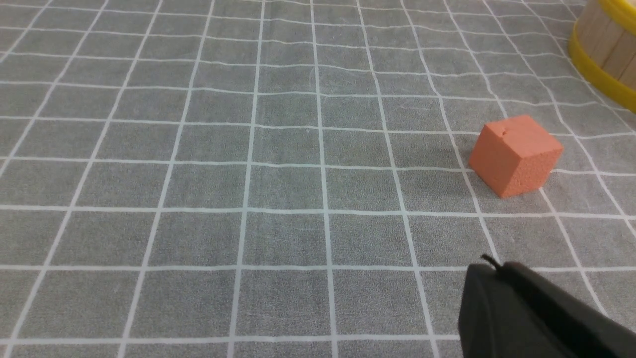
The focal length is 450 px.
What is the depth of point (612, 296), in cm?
25.1
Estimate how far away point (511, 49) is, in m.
0.438
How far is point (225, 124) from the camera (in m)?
0.320
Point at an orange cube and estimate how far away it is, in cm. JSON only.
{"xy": [514, 155], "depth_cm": 27.3}
